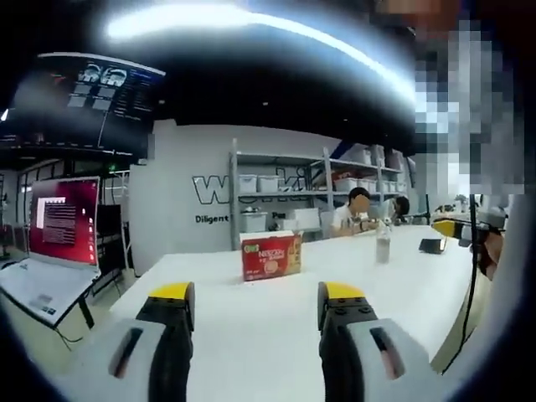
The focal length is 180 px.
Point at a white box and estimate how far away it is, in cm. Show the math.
Location: (266, 183)
Opposite edges: (257, 183), (278, 183)
Apparent size = 278 - 257 = 21 px
Real size ~ 29.6 cm
Distance = focal length * real size / apparent size = 180 * 29.6 / 21 = 253.7 cm
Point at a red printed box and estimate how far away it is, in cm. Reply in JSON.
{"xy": [270, 257], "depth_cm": 65.7}
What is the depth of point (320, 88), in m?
2.030
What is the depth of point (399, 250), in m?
0.737
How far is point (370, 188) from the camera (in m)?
3.030
